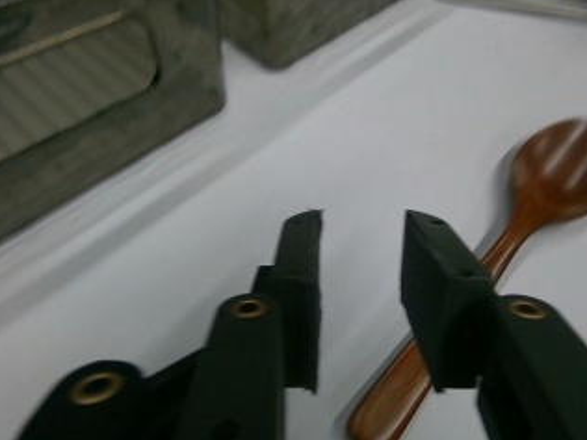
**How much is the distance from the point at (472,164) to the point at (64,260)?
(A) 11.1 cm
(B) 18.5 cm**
(B) 18.5 cm

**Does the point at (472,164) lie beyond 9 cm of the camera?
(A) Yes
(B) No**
(A) Yes

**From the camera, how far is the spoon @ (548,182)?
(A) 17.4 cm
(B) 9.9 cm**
(A) 17.4 cm

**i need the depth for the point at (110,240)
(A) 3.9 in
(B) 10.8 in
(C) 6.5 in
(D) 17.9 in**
(C) 6.5 in

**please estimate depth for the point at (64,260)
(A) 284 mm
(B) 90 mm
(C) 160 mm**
(C) 160 mm

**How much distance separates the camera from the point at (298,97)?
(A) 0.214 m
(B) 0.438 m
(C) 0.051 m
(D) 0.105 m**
(A) 0.214 m

